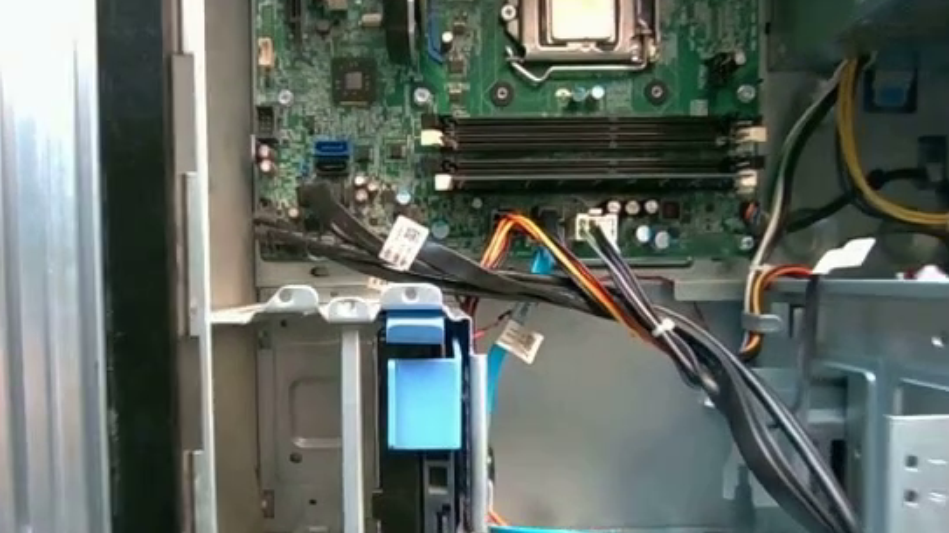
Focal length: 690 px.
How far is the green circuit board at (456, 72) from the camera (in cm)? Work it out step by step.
Physical span ≈ 24.3 cm
Endpoints: (256, 72), (759, 72)
Apparent span = 759 − 256 = 503 px
Distance from the camera = focal length × physical span / apparent span = 690 × 24.3 / 503 = 33.3 cm
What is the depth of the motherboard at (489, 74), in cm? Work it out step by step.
Physical span ≈ 24.3 cm
Endpoints: (256, 74), (759, 74)
Apparent span = 759 − 256 = 503 px
Distance from the camera = focal length × physical span / apparent span = 690 × 24.3 / 503 = 33.3 cm
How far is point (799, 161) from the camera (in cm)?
33.7
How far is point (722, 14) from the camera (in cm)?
33.1
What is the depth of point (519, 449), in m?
0.360
